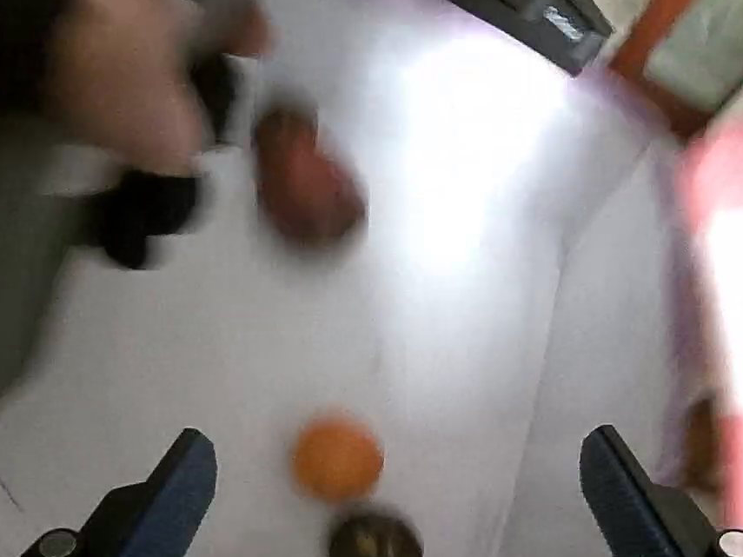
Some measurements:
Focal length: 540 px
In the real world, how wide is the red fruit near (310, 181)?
5.2 cm

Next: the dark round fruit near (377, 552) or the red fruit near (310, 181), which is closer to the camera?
the dark round fruit

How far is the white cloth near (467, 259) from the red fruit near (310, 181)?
11.9 cm

